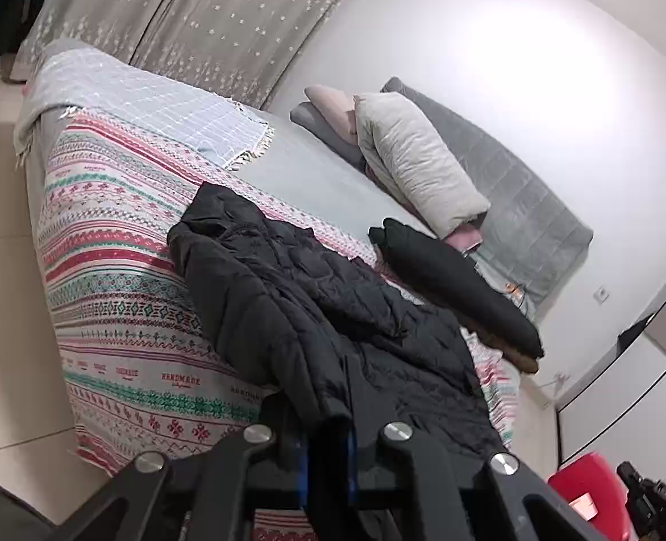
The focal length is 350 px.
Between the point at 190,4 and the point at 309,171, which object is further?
the point at 190,4

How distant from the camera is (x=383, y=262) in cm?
90.9

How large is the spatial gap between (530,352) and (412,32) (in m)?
2.647

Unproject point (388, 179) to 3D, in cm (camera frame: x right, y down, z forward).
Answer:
(31.3, -51.7, 191.8)

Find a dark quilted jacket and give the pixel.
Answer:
(316, 318)

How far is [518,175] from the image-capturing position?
6.758 feet

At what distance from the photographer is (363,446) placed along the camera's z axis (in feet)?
0.256

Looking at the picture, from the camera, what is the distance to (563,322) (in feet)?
6.732

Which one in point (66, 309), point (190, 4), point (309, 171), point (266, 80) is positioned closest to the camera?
point (66, 309)

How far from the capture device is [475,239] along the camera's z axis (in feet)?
6.542

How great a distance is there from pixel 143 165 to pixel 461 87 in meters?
2.442

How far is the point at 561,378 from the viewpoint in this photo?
209.1 centimetres

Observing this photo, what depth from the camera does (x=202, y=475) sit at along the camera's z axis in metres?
0.064

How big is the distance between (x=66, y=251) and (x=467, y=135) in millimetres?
2406

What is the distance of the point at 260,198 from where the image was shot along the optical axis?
2.569ft

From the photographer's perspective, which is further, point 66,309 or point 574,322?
point 574,322

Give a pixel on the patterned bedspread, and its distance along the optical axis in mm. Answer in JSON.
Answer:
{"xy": [123, 284], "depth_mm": 355}

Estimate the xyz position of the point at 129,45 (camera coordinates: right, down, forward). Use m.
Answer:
(-1.355, -1.529, 1.687)

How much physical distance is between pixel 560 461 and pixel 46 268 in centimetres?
260.5
